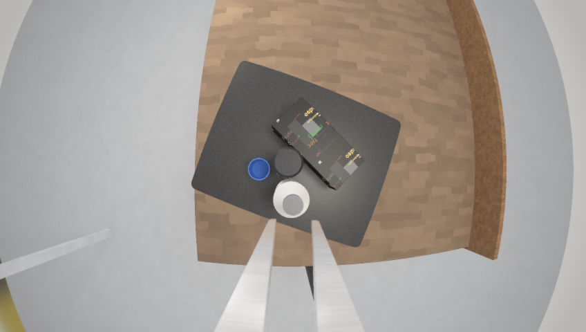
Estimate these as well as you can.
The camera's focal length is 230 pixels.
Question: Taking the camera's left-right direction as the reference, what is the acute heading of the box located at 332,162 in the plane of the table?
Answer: about 45 deg

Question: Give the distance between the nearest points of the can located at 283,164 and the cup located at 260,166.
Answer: about 0.4 inches

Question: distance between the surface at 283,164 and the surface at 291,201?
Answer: about 3.3 inches

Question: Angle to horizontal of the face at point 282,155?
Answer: about 0 deg

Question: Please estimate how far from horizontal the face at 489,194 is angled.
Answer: about 90 deg

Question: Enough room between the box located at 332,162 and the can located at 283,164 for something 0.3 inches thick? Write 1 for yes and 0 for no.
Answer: 0

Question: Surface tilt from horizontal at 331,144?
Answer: about 0 deg

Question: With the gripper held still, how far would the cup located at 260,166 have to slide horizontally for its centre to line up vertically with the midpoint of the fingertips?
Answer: about 2.4 inches

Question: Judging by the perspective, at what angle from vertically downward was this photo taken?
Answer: about 3 deg

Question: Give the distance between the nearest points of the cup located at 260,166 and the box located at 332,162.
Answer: about 2.3 inches

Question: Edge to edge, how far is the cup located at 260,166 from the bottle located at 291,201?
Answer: about 1.1 inches

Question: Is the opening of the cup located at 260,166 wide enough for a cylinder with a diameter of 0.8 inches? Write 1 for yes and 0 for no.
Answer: 1

